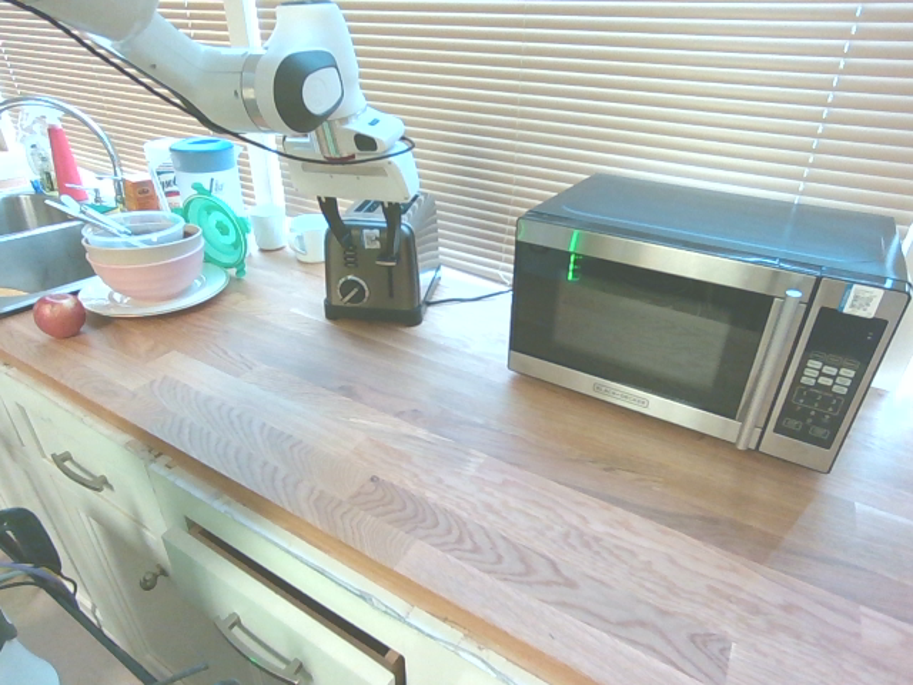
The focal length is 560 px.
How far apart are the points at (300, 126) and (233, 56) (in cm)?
10.3
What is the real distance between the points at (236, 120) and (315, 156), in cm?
14.7
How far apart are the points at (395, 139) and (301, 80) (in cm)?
15.2
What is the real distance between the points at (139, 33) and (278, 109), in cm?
15.8
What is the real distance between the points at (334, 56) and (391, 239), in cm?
26.9
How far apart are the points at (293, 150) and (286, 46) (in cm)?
19.8
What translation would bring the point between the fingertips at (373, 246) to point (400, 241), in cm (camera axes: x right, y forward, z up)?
4.5, -2.4, 0.3
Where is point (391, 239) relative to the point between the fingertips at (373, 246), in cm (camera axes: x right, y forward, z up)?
3.4, -4.1, 0.4
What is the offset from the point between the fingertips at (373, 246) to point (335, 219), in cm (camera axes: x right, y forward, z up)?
-5.3, -2.5, 3.7
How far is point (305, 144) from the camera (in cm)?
78.9
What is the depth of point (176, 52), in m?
0.60
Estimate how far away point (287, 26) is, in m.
0.63
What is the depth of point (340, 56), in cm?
67.7
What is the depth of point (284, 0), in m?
0.64
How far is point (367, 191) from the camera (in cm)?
80.0
